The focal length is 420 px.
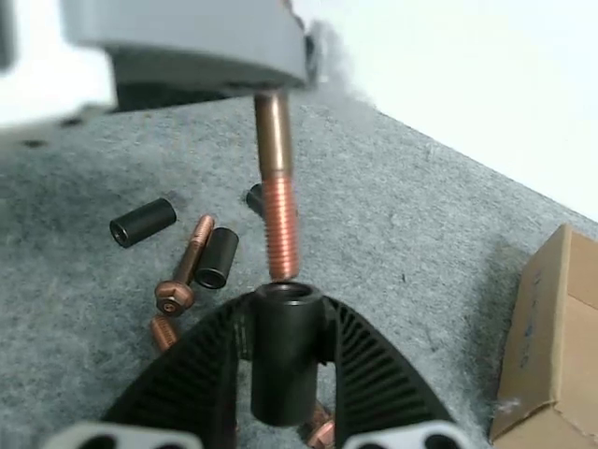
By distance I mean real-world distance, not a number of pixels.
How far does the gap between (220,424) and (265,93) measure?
0.076 meters

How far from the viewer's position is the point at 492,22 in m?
0.378

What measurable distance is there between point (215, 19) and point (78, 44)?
2.3cm

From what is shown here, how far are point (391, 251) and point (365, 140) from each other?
0.481 ft

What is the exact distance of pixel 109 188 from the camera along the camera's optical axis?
275 millimetres

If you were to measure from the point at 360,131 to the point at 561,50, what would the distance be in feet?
0.606

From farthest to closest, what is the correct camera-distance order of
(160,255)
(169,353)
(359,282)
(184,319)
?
1. (359,282)
2. (160,255)
3. (184,319)
4. (169,353)

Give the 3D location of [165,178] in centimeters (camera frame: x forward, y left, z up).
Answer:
(29.6, 10.1, 3.3)

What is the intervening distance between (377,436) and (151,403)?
0.136ft

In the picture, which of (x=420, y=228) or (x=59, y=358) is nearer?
(x=59, y=358)

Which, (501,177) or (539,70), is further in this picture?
(501,177)

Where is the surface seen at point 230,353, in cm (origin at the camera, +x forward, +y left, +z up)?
(9.9, 1.9, -3.0)

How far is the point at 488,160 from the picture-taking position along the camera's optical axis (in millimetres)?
435

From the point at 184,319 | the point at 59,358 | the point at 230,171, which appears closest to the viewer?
the point at 59,358

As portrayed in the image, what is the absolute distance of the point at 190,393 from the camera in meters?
0.083

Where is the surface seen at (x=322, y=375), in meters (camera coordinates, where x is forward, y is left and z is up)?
(0.218, -0.006, -0.077)

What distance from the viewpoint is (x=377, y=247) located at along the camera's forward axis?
30.0 cm

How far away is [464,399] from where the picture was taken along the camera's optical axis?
0.229 meters

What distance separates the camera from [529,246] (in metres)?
0.350

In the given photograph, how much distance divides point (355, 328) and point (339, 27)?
1.341ft

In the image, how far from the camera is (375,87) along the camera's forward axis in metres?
0.457

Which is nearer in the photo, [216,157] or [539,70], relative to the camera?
[216,157]

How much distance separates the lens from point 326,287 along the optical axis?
0.261 m
